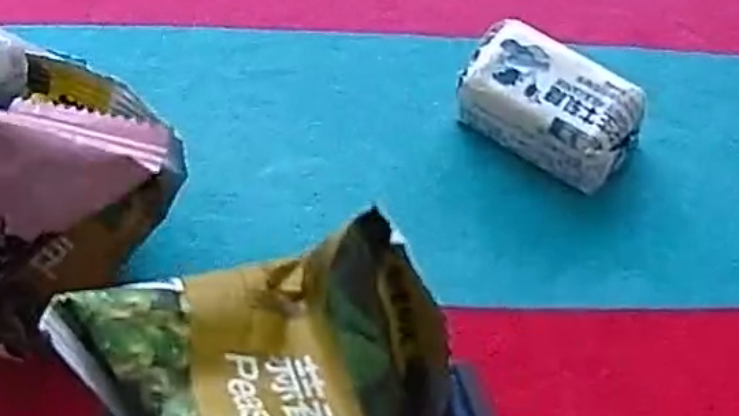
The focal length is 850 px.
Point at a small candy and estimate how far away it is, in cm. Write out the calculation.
Position in the image: (526, 95)
Endpoints: (470, 59), (628, 149)
Size in pixels = √((628 − 470)² + (149 − 59)²) = 182 px
Actual size ≈ 3.5 cm
Depth = focal length × actual size ÷ size in pixels = 850 × 3.5 ÷ 182 = 16.3 cm
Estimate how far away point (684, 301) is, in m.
0.14
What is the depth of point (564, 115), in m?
0.15
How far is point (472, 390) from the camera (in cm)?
10.9
